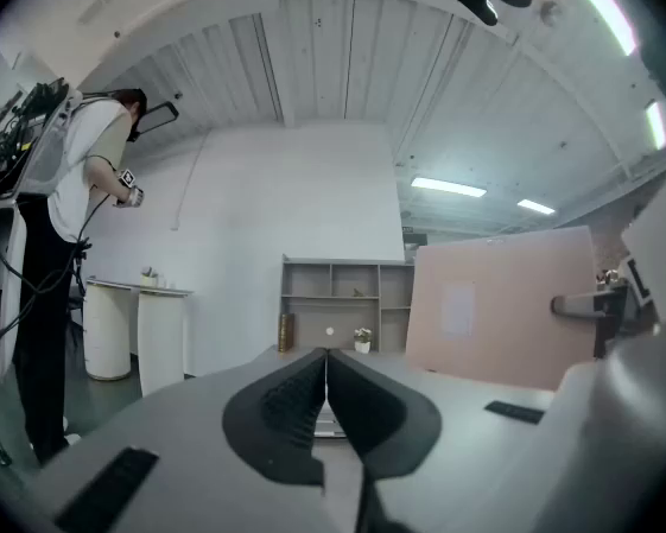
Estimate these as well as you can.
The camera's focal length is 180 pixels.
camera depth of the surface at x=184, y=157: 140 centimetres
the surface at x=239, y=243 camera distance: 125 centimetres
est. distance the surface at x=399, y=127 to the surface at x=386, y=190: 101 centimetres
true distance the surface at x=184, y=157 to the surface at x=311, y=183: 151 centimetres
